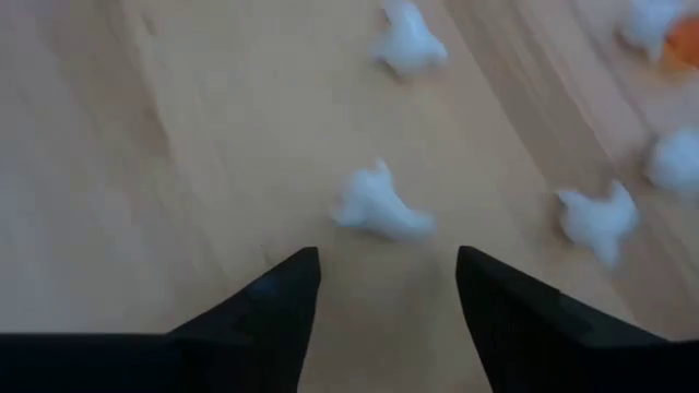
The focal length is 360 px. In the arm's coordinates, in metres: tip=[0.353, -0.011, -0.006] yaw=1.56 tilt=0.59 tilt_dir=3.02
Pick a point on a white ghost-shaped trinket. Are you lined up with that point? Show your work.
White ghost-shaped trinket: at (381, 207)
Going straight down, the gripper lands at: (385, 259)
Offset right in the picture ≈ -0.001 m
Offset up in the picture ≈ 0.016 m
Picture right, in the arm's axes = (cos(yaw), sin(yaw)) = (cos(1.56), sin(1.56)) = (0.011, 1.000)
Picture up, in the arm's axes = (-sin(yaw), cos(yaw)) = (-1.000, 0.011)
Move = offset right * picture right + offset up * picture up = -0.001 * (0.011, 1.000) + 0.016 * (-1.000, 0.011) = (-0.016, -0.001) m
Target = tip + move = (0.353, -0.011) + (-0.016, -0.001) = (0.337, -0.012) m
Distance to move = sqrt((-0.016)^2 + (-0.001)^2) = 0.016 m
Lined up (within 0.02 m)? 0.016 < 0.02, so yes
